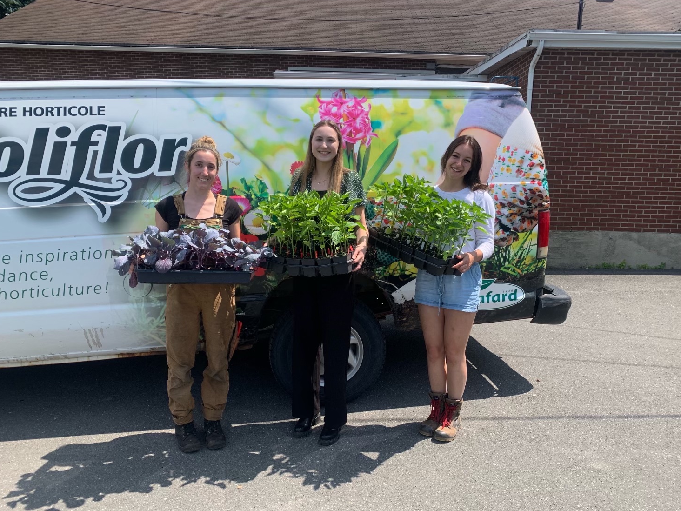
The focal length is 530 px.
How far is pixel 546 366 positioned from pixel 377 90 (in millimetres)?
2740

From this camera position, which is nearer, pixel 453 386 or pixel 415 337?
pixel 453 386

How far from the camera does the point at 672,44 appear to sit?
25.9 ft

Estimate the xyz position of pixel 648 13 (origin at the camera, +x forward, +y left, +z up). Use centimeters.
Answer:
(1529, -890, 699)

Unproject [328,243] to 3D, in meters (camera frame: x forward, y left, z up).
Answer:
(3.00, 0.07, 0.07)

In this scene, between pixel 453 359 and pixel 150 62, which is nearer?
pixel 453 359

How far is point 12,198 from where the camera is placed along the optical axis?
3.26 m

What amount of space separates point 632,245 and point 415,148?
6.42 meters

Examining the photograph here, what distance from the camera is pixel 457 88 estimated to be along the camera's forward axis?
3694 mm

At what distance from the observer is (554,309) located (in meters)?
3.97

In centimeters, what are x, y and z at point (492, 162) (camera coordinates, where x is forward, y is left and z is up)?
(369, -106, 65)

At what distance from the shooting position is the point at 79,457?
3134mm

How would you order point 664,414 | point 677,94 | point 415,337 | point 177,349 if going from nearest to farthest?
point 177,349 → point 664,414 → point 415,337 → point 677,94

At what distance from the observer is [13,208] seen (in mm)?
3263

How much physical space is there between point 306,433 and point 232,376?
1188mm

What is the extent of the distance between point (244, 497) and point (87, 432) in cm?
134

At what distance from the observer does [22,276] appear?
329 cm

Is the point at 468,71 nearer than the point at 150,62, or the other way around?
the point at 468,71

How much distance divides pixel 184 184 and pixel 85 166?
2.01ft

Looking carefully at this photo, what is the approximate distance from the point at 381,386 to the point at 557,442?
1346 mm

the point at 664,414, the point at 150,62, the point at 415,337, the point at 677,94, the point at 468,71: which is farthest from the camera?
the point at 150,62

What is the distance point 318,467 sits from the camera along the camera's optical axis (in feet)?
9.94

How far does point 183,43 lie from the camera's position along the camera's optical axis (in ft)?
45.3
